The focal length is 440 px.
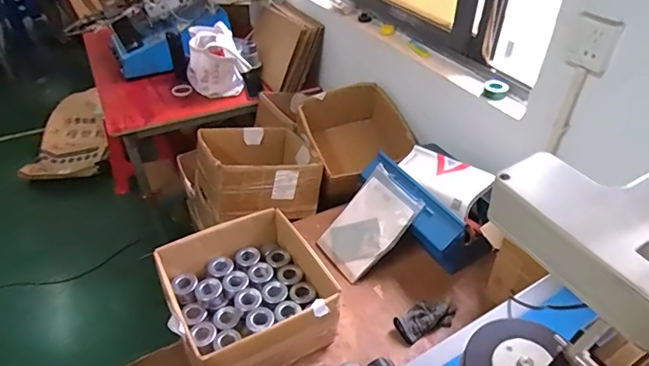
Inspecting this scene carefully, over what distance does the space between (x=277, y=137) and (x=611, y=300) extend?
1372 mm

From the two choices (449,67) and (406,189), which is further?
(449,67)

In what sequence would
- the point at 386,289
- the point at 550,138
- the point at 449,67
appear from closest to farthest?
the point at 550,138 < the point at 386,289 < the point at 449,67

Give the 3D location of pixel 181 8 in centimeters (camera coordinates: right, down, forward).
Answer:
(-65.0, -78.8, 203.3)

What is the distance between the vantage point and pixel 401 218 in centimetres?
111.5

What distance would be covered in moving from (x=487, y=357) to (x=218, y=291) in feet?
2.218

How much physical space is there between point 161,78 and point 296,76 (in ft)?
2.062

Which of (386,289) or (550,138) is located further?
(386,289)

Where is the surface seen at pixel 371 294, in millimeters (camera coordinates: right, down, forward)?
(120, 283, 1106)

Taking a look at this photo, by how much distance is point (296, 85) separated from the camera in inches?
72.84

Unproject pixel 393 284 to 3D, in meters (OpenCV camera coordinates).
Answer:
(0.180, 0.264, 1.126)

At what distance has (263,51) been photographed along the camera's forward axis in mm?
1925

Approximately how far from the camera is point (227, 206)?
4.040ft

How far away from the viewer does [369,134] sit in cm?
164.0

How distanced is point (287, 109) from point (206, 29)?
1.484 feet

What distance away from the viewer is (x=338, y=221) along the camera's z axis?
4.004 ft

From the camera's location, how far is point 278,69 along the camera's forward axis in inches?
75.13

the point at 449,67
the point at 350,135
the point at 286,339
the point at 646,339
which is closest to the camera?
the point at 646,339

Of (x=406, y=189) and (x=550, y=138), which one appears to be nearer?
(x=550, y=138)

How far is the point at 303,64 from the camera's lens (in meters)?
1.852

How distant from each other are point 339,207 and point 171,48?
114.0 centimetres

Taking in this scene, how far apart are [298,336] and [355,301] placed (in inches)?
9.41

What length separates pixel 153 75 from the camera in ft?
6.553
